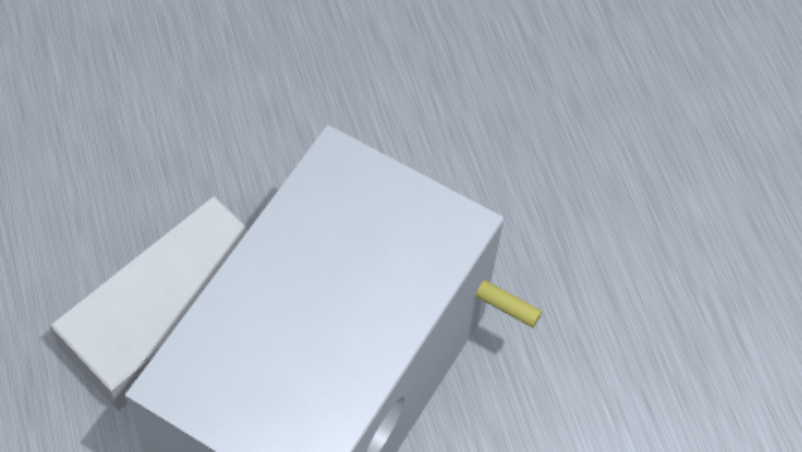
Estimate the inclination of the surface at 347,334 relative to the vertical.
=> 90°
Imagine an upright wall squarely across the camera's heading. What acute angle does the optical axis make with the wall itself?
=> 29°
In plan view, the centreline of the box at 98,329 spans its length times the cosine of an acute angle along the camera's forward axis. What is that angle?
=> 41°
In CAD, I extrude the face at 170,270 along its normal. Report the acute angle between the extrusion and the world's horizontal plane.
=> 90°
